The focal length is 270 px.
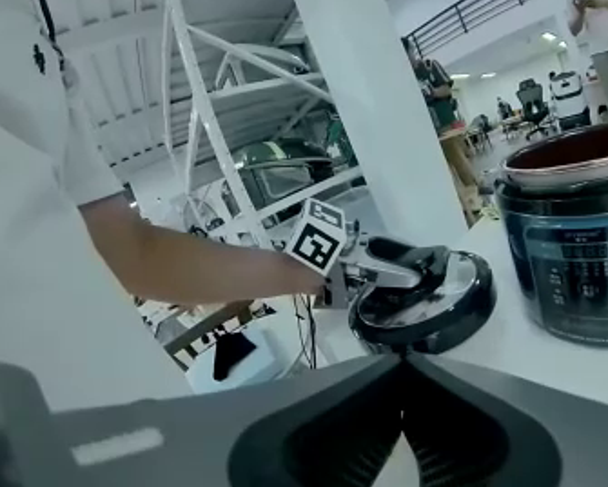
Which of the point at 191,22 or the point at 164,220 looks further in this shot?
the point at 164,220

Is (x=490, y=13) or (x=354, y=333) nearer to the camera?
(x=354, y=333)

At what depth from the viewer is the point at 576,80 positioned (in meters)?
2.60

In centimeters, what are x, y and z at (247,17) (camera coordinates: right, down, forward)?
(-33.8, -101.6, 110.5)

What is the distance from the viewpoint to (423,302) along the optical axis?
1.150ft

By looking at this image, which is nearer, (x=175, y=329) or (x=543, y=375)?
(x=543, y=375)

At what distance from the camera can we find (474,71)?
490.8cm

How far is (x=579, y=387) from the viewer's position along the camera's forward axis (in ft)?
0.56

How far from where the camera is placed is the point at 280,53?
1086mm

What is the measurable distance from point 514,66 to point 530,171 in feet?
23.69

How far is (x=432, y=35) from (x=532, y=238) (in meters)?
7.35

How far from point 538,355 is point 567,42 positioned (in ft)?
20.93

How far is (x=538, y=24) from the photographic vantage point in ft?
10.21

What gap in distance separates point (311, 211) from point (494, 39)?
21.877 ft

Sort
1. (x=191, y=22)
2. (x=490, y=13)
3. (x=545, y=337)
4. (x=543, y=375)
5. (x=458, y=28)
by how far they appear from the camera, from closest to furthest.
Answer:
(x=543, y=375) → (x=545, y=337) → (x=191, y=22) → (x=490, y=13) → (x=458, y=28)

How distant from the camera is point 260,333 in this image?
0.91 metres

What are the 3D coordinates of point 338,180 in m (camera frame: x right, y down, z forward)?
(0.129, -0.247, 1.077)

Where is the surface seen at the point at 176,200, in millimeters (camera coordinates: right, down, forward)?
(-2360, -742, 5221)

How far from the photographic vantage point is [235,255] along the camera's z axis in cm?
44.7

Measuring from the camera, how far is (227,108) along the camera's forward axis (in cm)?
104.3

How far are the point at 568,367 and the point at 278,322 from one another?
892 millimetres

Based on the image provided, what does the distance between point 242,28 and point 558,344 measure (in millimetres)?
1639

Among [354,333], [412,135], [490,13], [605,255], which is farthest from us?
[490,13]
